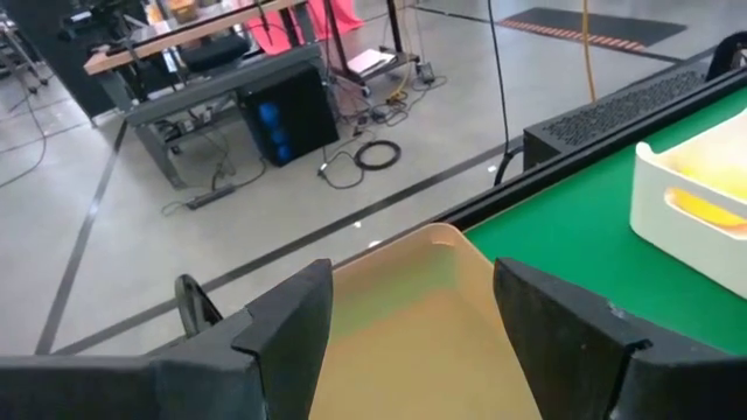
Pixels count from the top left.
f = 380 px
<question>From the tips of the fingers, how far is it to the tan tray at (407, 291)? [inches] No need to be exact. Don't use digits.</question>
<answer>Nine inches</answer>
